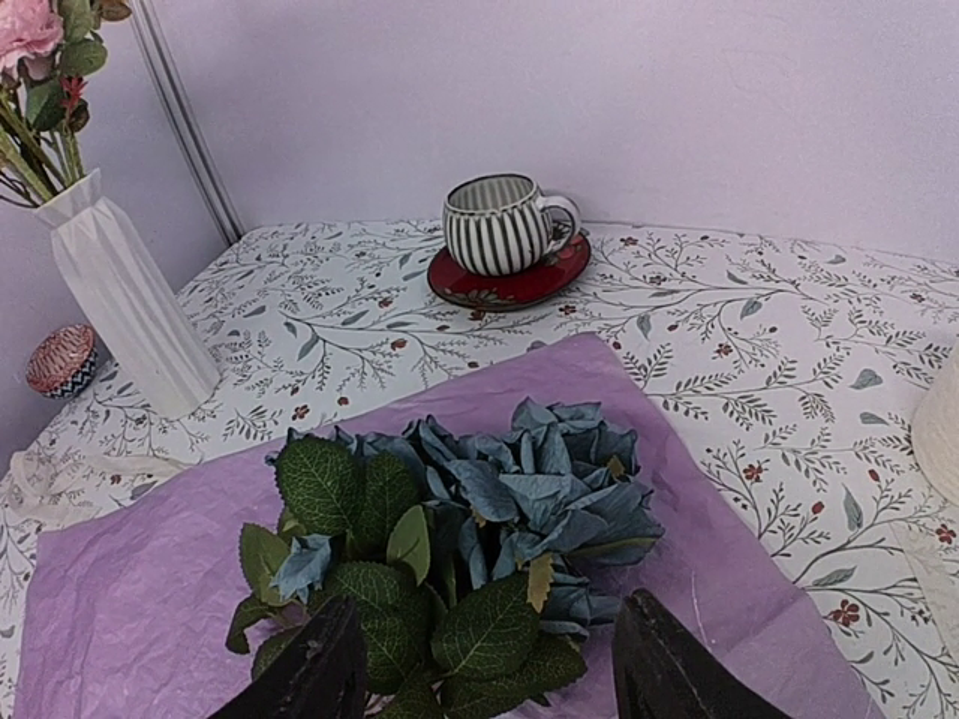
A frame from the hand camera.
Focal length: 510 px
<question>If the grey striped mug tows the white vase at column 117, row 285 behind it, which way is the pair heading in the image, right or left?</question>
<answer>right</answer>
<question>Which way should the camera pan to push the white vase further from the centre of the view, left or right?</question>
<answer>right</answer>
